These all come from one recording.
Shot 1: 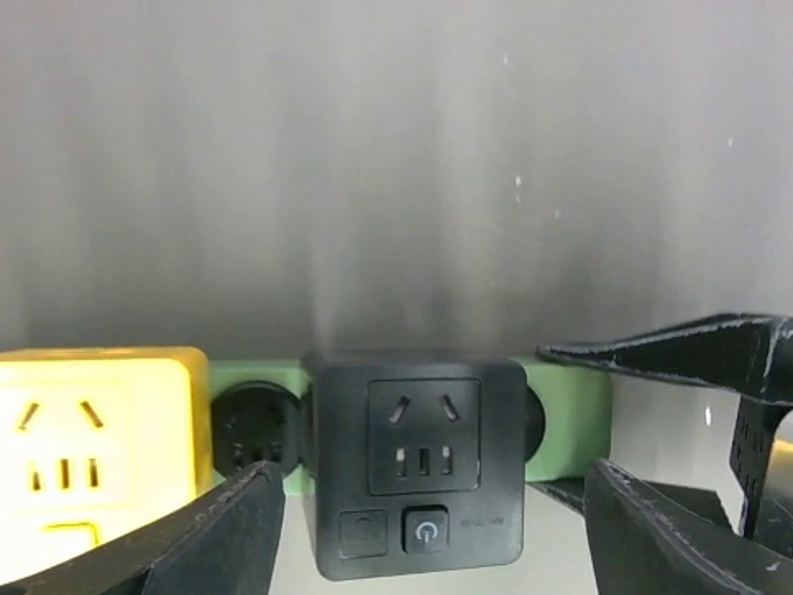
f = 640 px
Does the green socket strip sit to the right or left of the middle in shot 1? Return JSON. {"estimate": "right"}
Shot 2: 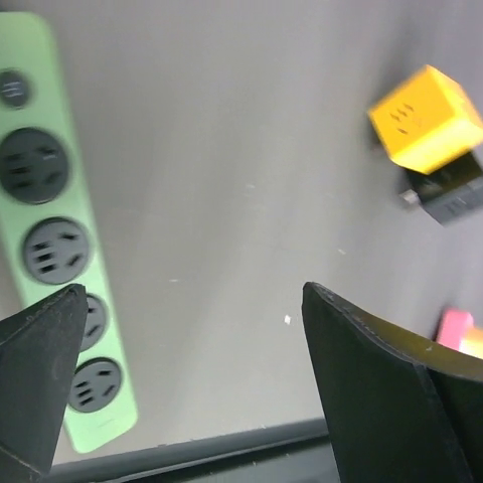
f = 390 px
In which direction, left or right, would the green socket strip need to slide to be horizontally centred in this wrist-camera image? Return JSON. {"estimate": "right"}
